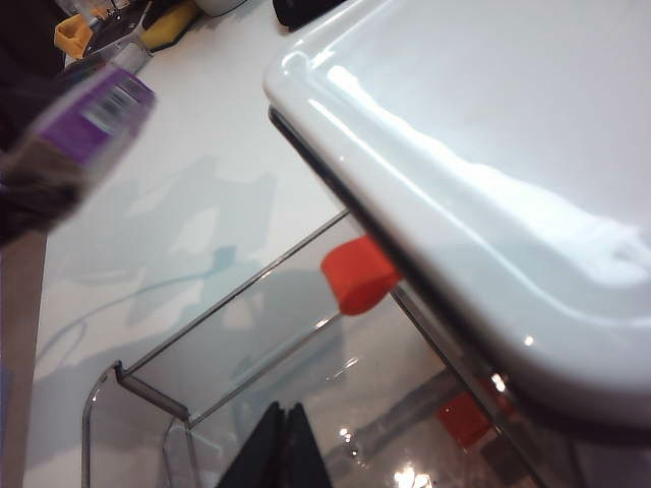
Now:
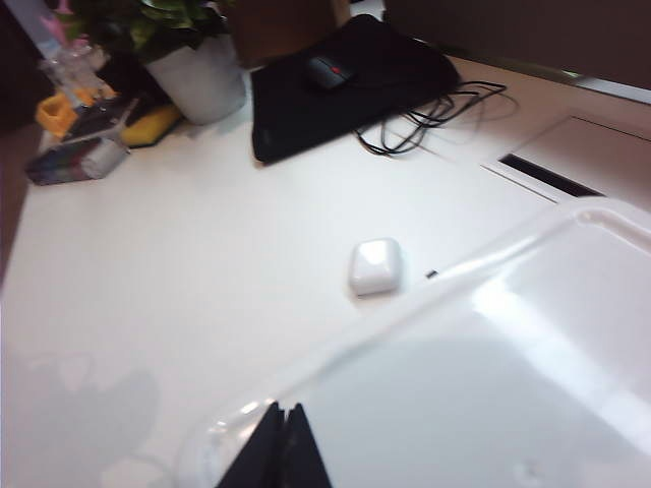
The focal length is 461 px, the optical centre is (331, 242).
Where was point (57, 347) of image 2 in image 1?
[111, 218]
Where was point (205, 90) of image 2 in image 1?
out of view
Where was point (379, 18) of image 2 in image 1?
out of view
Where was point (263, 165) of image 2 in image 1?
[289, 30]
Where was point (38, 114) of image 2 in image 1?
[56, 37]
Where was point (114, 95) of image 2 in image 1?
[127, 2]
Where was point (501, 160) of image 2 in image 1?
out of view
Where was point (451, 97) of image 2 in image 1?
out of view
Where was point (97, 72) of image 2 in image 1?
out of view
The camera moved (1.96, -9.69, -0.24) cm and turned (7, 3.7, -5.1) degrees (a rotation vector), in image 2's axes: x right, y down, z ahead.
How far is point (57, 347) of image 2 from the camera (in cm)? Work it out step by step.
In image 1: (111, 218)
Lens distortion: small
Without the rotation = (111, 218) rotated by (-7, -3.7, 5.1) degrees = (74, 253)
Parallax in y = 253 - 347 = -94 px
Pixels from centre = 253 - 242 = 11 px
Depth = (focal length · move down - pixels from centre · move ahead) / parallax = (461 · (-9.69) - 11 · (-0.24)) / (-94) = (-4467.09 - (-2.64)) / (-94) = -4464.45 / (-94) = 47.5 cm
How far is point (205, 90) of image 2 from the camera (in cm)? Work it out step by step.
In image 1: out of view, so can't triangulate
Depth ≈ 76.6 cm
